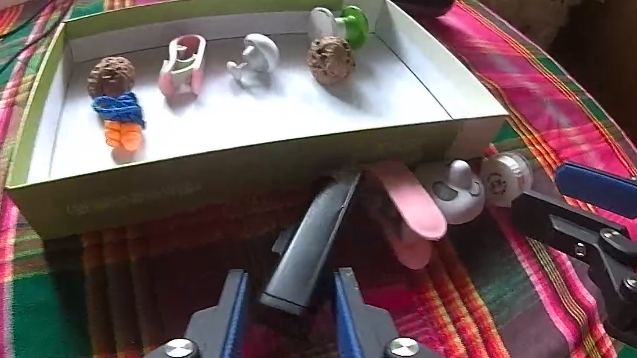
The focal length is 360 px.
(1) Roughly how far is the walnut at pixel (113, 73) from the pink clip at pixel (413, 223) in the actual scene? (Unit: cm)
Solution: 16 centimetres
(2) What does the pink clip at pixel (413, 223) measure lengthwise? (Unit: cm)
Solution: 5 centimetres
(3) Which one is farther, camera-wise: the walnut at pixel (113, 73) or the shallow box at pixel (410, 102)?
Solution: the shallow box
